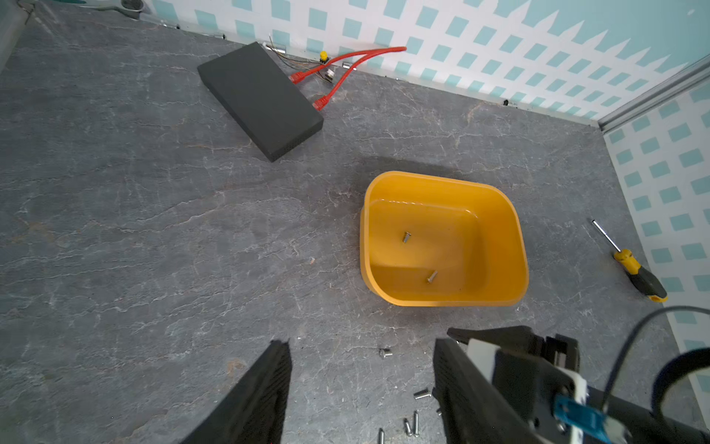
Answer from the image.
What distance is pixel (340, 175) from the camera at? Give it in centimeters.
Pixel (340, 175) sits about 38.7 cm away.
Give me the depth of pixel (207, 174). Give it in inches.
About 13.1 in.
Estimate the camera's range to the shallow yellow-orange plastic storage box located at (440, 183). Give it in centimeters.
Approximately 36.3 cm.
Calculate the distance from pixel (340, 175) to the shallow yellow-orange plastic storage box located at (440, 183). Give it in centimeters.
It's about 15.0 cm.
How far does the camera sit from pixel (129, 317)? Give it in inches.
The depth is 10.5 in.
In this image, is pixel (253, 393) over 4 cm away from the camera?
Yes
